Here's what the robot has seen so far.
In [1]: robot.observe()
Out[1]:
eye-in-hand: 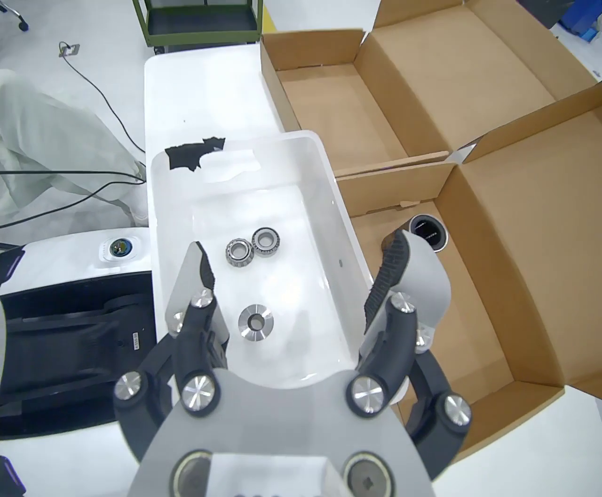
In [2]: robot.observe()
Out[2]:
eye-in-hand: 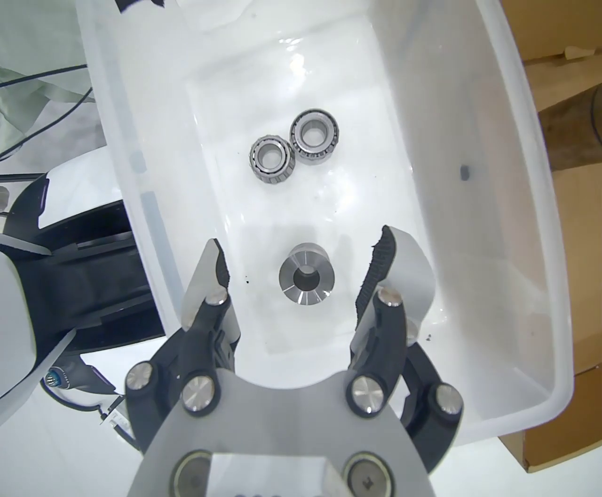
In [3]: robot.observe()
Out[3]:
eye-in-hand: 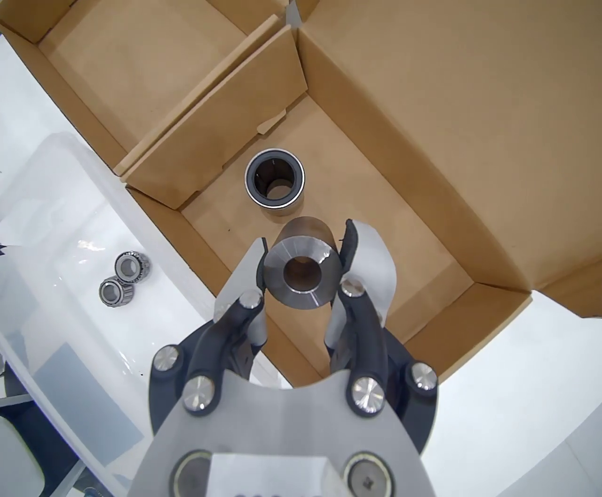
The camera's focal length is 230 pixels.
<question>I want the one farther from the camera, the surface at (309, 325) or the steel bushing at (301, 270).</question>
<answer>the surface at (309, 325)</answer>
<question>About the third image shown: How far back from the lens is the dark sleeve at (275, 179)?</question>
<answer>22.8 centimetres</answer>
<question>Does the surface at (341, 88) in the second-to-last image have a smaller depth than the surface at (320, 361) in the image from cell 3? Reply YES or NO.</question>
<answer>YES</answer>
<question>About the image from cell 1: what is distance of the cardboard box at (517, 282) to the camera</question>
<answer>26.0 centimetres</answer>
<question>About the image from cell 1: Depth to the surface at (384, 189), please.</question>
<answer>31.7 centimetres</answer>
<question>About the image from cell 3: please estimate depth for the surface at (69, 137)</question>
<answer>17.3 centimetres</answer>
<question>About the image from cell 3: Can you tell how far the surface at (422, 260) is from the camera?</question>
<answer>24.3 centimetres</answer>
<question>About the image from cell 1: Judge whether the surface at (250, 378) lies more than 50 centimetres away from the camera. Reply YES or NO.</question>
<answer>NO</answer>
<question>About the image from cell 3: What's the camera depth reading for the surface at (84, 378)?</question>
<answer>27.6 centimetres</answer>
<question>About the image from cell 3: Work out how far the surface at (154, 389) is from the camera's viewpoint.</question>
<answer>6.4 centimetres</answer>
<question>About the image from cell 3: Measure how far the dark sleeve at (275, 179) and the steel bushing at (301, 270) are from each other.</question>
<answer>13.9 centimetres</answer>
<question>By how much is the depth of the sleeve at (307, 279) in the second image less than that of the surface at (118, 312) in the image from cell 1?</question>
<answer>39.5 centimetres</answer>
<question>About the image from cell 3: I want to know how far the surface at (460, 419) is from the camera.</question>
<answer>24.5 centimetres</answer>
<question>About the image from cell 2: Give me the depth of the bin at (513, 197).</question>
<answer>10.2 centimetres</answer>
